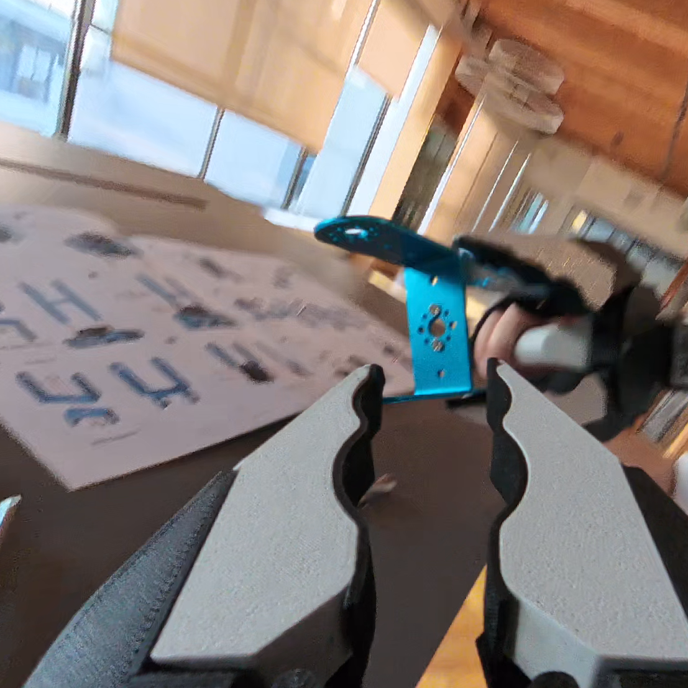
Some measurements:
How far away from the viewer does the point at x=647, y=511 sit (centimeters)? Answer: The point at x=647, y=511 is at a depth of 7.3 centimeters.
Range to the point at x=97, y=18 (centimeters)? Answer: Along the camera's viewing axis, the point at x=97, y=18 is 381.8 centimeters out.
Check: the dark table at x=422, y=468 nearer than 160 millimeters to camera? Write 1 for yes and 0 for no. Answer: 0
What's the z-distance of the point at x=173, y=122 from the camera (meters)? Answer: The point at x=173, y=122 sits 4.638 meters from the camera.
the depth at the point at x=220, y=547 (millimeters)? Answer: The point at x=220, y=547 is at a depth of 80 millimeters.
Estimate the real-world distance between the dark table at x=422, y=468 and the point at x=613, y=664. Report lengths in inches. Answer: distance from the dark table at x=422, y=468 to the point at x=613, y=664 is roughly 11.6 inches
